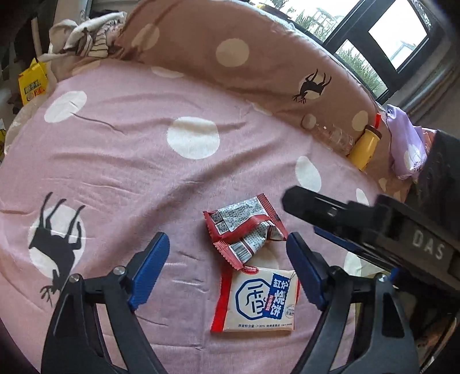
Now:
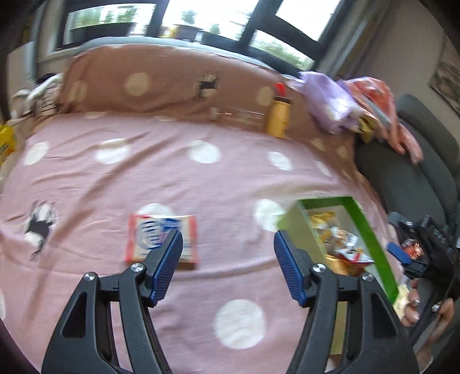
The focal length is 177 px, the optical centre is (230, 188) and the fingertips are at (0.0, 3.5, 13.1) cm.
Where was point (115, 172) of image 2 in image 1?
[201, 180]
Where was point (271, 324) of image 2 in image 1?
out of view
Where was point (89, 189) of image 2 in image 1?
[157, 202]
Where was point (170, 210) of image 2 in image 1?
[278, 262]
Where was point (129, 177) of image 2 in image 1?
[222, 192]
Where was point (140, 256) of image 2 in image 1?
[235, 328]
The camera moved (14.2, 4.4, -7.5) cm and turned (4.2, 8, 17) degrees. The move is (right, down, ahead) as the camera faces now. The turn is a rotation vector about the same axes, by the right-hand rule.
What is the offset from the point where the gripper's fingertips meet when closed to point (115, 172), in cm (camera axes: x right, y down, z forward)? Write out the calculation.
Match in image 1: (201, 180)
Lens distortion: too large to triangulate
Estimated depth ≈ 25.7 cm
Right of the camera ≈ -19.8 cm
Down from the camera ≈ -2.7 cm
From the fingertips = (right, down, depth) − fingertips = (-19.8, -2.7, 25.7) − (0.0, 3.5, 13.1) = (-19.8, -6.2, 12.6) cm
Between the fingers? no
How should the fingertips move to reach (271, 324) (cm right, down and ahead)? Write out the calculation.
Match in image 1: out of view, so can't triangulate
Estimated depth ≈ 18.7 cm
Right of the camera ≈ 5.7 cm
Down from the camera ≈ 18.8 cm
From the fingertips = (right, down, depth) − fingertips = (5.7, 18.8, 18.7) − (0.0, 3.5, 13.1) = (5.7, 15.3, 5.6) cm
Between the fingers? no
